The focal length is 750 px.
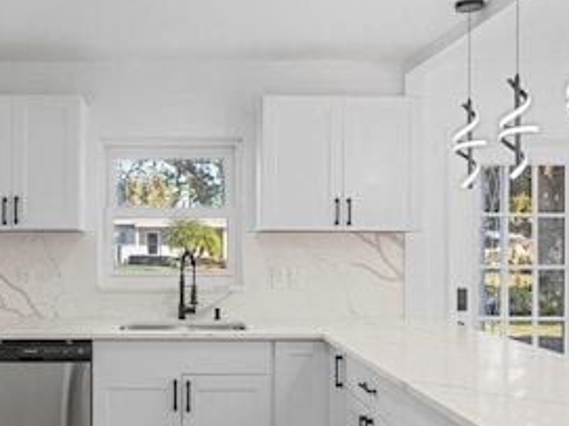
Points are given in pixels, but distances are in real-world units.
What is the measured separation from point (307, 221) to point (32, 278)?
1605mm

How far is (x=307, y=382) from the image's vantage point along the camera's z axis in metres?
3.79

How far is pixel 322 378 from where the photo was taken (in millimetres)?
3792

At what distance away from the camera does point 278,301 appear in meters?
4.35

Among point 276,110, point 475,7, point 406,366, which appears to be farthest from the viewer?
point 276,110

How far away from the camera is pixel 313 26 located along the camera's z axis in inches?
146

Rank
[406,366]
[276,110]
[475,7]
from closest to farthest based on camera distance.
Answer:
[406,366]
[475,7]
[276,110]

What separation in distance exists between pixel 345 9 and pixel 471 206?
164 cm

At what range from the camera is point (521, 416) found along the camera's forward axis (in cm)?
202

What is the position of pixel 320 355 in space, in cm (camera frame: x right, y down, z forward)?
(17, 72, 380)

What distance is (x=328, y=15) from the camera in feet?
11.6

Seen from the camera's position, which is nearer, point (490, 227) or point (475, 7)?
point (475, 7)

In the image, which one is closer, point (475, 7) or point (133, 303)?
point (475, 7)

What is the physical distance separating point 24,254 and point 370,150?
2037 millimetres

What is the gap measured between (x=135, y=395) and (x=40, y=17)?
6.20ft

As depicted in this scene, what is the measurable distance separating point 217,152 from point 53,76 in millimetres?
1056

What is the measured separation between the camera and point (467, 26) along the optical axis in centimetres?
367

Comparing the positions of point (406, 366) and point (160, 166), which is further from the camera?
point (160, 166)

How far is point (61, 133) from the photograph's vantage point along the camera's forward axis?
12.9 ft

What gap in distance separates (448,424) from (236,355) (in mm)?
1718

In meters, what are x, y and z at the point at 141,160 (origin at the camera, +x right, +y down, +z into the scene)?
(-0.86, -0.31, 4.42)

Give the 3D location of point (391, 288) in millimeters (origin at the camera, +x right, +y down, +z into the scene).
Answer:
(602, 443, 4442)

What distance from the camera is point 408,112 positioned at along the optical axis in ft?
13.9
